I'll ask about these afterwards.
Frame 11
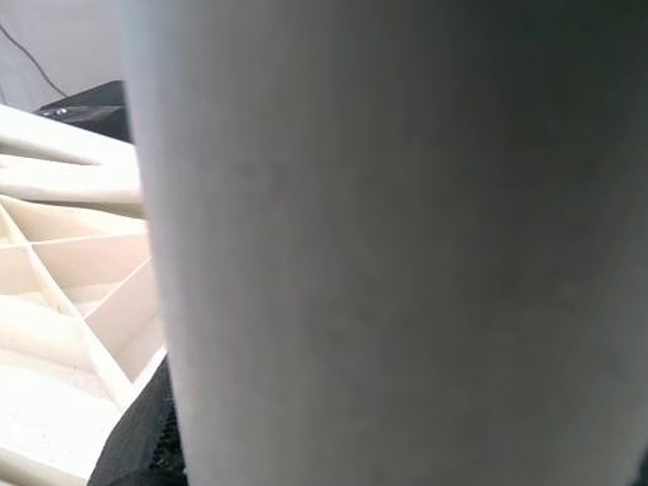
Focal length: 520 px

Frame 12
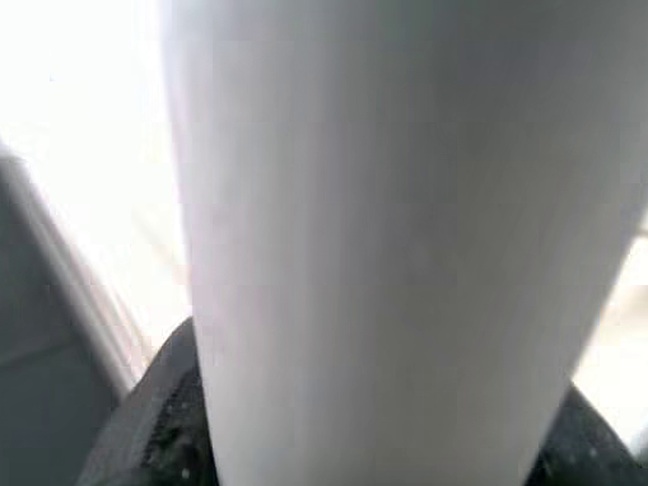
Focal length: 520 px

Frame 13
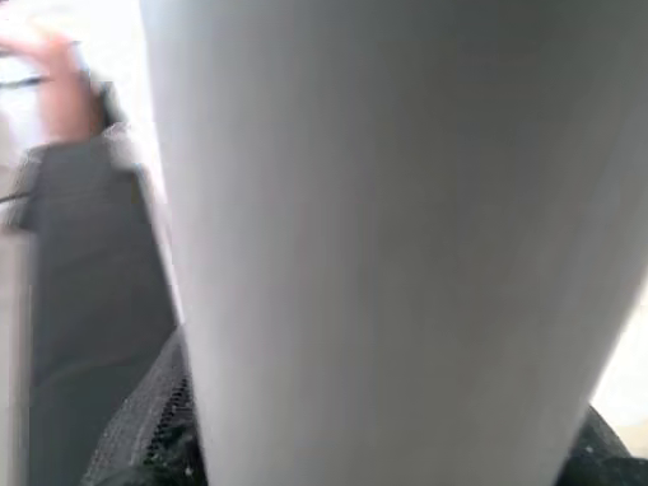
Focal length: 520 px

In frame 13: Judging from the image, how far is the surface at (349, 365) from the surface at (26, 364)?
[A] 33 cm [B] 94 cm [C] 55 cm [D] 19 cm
A
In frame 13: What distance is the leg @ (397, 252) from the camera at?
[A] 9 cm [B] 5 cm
B
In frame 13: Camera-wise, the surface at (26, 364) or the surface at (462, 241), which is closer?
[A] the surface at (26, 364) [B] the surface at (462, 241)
B
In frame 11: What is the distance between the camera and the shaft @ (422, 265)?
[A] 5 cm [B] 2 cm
A
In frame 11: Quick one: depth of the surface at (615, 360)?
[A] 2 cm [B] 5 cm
B
